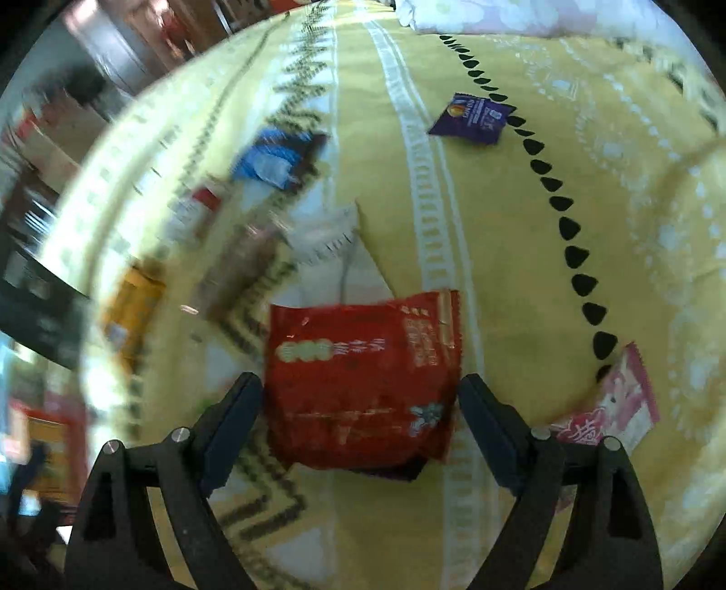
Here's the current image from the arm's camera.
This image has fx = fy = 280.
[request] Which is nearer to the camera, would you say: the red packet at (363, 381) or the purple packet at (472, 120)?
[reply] the red packet
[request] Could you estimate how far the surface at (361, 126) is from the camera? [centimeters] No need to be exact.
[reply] 20 cm
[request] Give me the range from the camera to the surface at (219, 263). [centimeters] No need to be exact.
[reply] 18 cm
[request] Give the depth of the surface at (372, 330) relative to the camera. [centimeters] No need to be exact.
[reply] 12 cm
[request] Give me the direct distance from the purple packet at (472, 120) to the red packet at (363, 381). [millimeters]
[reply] 200 mm
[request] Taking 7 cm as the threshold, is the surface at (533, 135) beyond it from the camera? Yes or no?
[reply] yes
